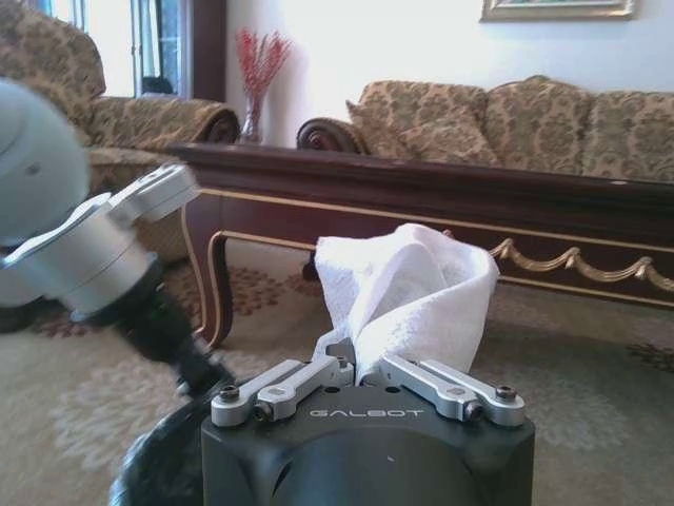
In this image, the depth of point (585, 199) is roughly 69 centimeters.
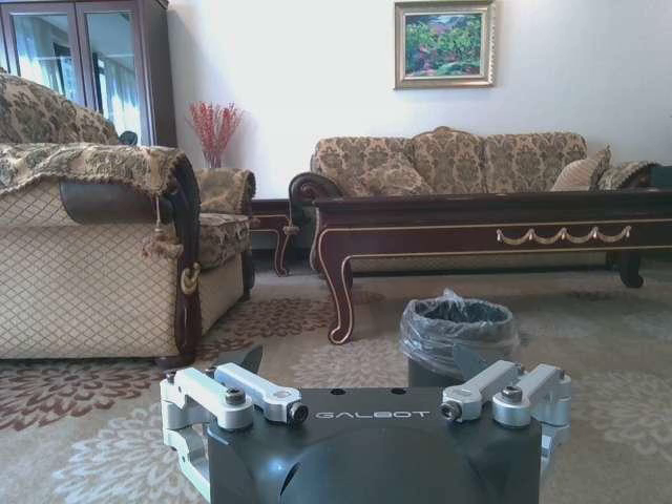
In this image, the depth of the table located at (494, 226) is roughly 140 centimeters.
